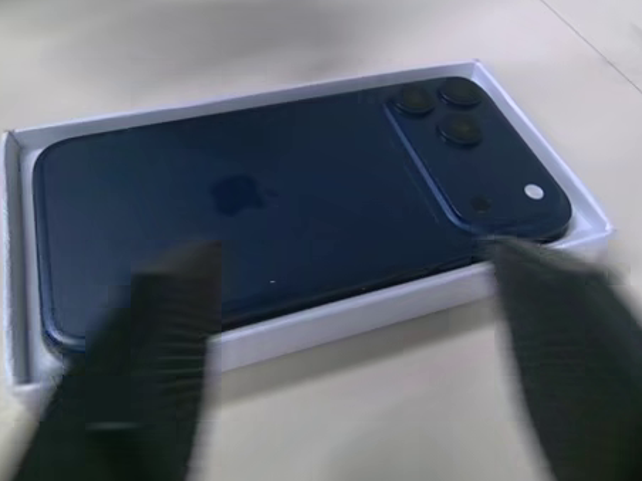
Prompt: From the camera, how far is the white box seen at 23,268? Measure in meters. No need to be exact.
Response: The depth is 0.15 meters.

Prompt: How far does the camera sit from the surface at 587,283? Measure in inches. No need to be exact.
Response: It's 3 inches away.

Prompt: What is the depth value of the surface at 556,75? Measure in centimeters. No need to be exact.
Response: Maybe 27 centimeters.

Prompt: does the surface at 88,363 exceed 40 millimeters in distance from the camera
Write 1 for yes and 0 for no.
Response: 1

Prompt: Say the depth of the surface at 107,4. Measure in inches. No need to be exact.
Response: It's 10 inches away.

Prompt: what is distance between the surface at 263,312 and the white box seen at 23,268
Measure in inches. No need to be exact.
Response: It's about 3 inches.

